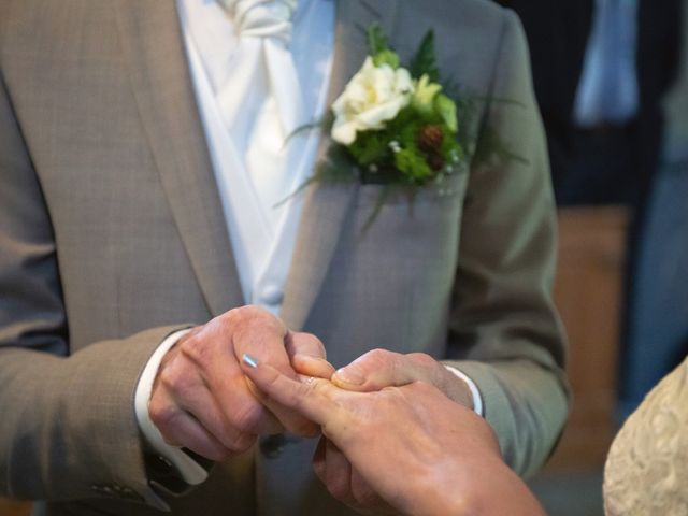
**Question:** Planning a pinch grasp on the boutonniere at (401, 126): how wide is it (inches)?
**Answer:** 5.9 in.

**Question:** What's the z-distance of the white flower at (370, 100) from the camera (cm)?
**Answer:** 115.9 cm.

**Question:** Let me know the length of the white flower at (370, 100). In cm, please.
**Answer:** 7.0 cm.

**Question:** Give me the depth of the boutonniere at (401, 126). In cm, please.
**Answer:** 118.4 cm.

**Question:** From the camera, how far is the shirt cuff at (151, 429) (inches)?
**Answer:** 42.4 in.

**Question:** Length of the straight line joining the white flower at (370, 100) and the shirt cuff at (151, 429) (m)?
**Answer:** 0.278 m.

